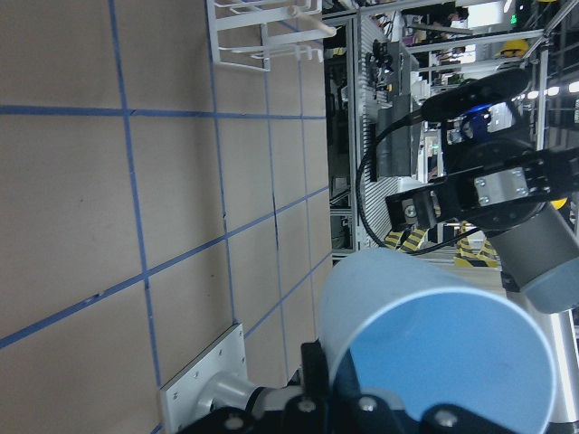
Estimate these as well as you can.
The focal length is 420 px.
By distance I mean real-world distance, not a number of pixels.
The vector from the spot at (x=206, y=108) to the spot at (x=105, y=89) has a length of 243 millimetres.
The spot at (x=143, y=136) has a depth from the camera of 630 millimetres.
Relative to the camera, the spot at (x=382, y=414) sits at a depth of 109 millimetres.
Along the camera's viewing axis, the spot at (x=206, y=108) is 784 millimetres out.
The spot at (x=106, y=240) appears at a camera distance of 567 millimetres.
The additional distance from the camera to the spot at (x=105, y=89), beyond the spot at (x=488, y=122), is 222 millimetres.
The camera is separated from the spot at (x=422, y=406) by 176 millimetres.
